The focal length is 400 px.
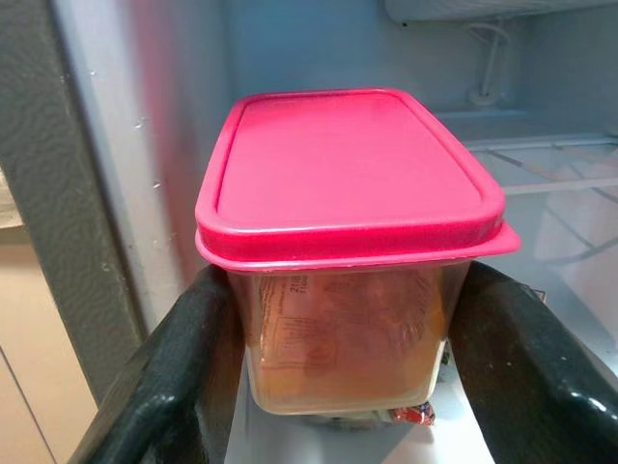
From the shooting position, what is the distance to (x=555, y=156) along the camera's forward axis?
12.42 inches

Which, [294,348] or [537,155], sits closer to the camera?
[294,348]

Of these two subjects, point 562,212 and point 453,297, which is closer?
point 453,297

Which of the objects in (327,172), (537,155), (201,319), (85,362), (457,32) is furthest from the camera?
(457,32)

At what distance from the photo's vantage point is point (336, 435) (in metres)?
0.297

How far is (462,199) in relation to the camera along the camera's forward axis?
77 mm

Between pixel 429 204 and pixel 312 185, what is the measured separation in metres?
0.025

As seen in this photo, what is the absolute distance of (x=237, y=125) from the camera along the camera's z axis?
0.394 ft

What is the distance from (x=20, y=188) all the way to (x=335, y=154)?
7.9 centimetres

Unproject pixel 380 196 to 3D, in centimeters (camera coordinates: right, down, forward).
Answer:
(1.4, -0.7, 7.9)

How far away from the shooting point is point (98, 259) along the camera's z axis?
10.8 cm

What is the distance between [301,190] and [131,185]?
4.8cm

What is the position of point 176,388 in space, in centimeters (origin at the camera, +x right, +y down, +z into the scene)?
(-2.1, 2.4, 5.9)

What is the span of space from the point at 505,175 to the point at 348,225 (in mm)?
260

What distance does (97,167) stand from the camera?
0.097m

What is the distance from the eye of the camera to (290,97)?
14.2 cm

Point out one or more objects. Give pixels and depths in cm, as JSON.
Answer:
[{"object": "pink lid", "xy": [348, 173], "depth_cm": 9.1}]

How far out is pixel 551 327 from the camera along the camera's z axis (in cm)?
6.5
